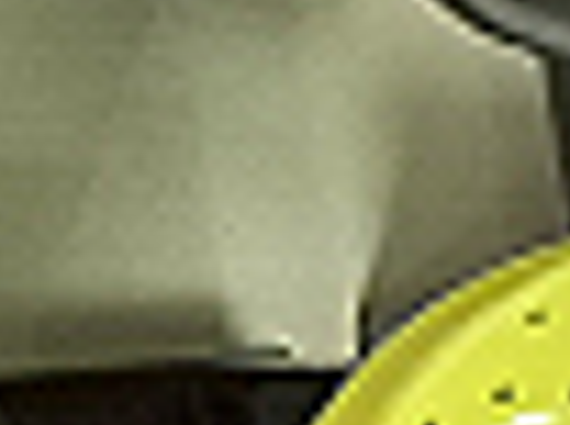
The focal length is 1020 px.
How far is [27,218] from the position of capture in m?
0.934

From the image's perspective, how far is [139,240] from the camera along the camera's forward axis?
101.8 cm

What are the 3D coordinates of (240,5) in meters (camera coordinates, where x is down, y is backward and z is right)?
(-0.237, -1.188, -0.055)

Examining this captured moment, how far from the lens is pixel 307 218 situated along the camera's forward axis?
1.192 metres

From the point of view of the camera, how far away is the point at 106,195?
3.285 feet

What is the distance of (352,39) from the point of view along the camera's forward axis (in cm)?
130.8

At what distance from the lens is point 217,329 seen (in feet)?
3.492

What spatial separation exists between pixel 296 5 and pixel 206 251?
0.347 m

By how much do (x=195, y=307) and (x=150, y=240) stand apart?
8.5cm

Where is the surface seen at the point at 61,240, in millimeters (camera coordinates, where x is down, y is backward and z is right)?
(26, -954, -213)

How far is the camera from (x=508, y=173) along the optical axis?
1.470 m

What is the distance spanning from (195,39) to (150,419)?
54.0cm

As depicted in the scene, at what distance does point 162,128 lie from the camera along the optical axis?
3.510 ft

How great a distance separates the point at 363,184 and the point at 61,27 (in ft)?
1.424

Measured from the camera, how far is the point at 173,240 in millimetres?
1050

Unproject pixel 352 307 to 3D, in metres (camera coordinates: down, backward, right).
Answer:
(0.110, -1.210, 0.072)
